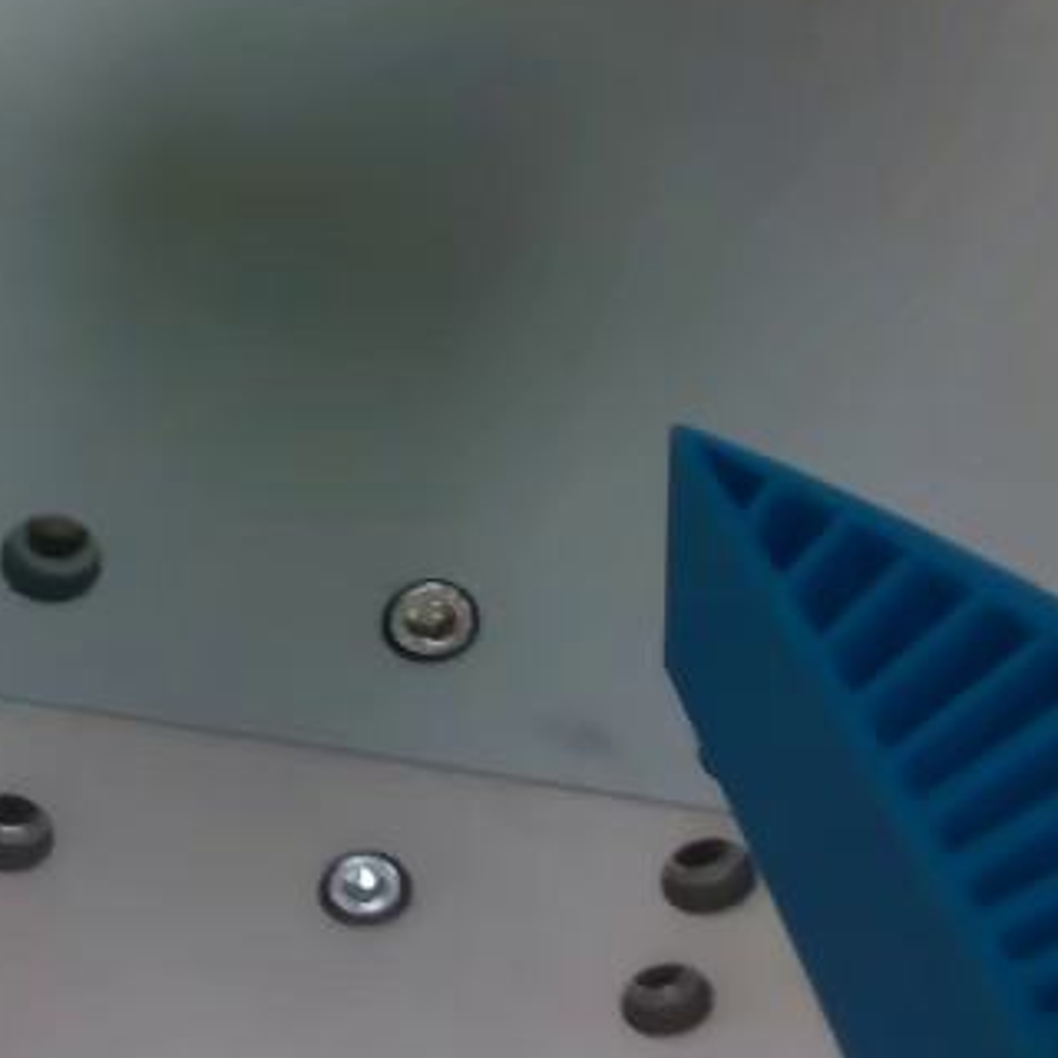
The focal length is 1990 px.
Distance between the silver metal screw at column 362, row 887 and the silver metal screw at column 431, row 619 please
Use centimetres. 5.9 cm.
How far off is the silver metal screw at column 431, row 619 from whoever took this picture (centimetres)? 36.2 cm.
